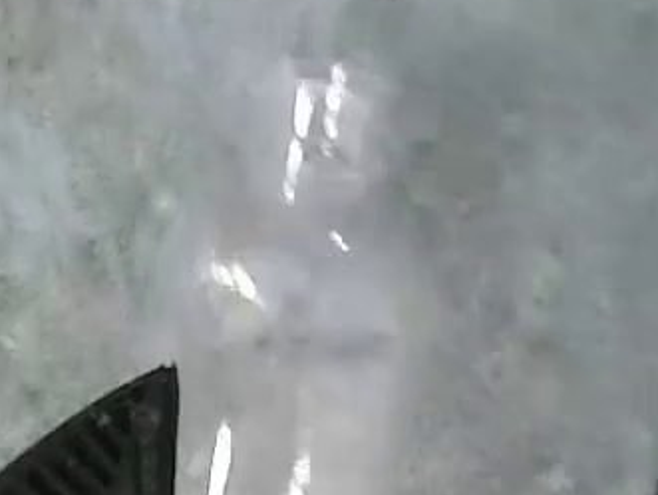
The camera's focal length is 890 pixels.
the point at (380, 325) depth estimate: 15.6 centimetres
true distance the point at (633, 396) to the point at (82, 36): 11.1 centimetres
depth reading for the point at (633, 396): 16.2 centimetres
